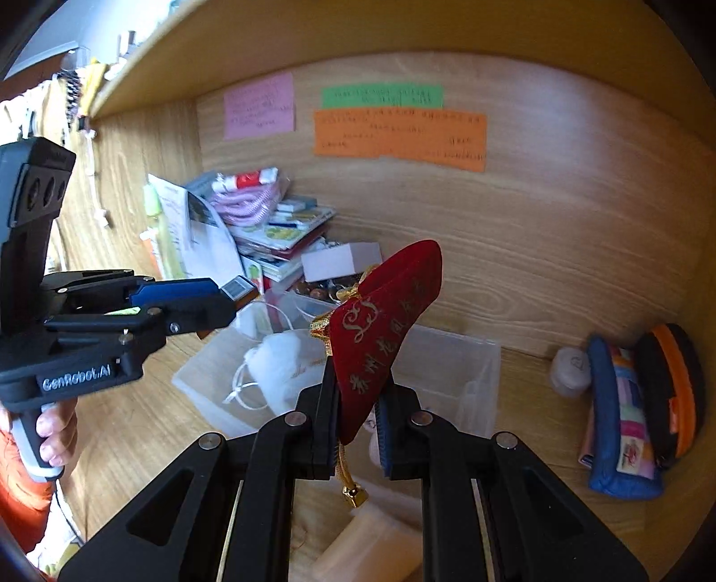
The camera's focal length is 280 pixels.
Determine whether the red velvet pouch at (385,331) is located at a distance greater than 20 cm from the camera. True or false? false
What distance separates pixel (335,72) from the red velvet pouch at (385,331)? 31.6 cm
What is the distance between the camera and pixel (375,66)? 22.3 cm
